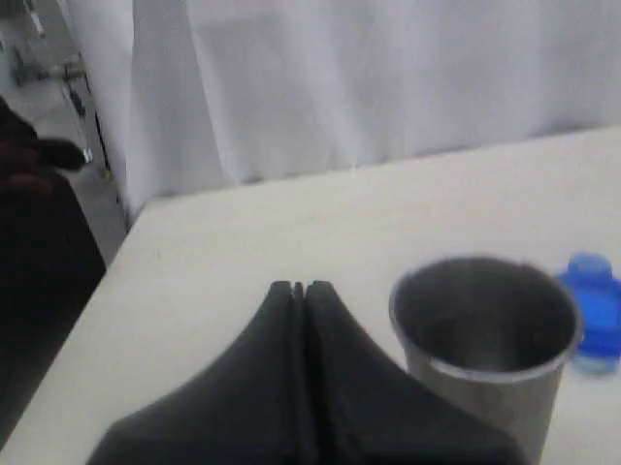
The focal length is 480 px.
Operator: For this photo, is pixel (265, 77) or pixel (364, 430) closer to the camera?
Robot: Pixel (364, 430)
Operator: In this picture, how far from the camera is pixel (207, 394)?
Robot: About 6.5 cm
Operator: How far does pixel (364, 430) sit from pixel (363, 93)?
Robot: About 62.5 cm
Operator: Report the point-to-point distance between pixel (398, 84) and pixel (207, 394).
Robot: About 62.6 cm
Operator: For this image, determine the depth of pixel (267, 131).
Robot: About 66.9 cm
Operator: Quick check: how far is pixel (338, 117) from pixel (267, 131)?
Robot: About 10.1 cm
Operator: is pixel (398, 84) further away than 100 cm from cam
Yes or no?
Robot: No
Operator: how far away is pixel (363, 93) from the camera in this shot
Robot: About 64.8 cm
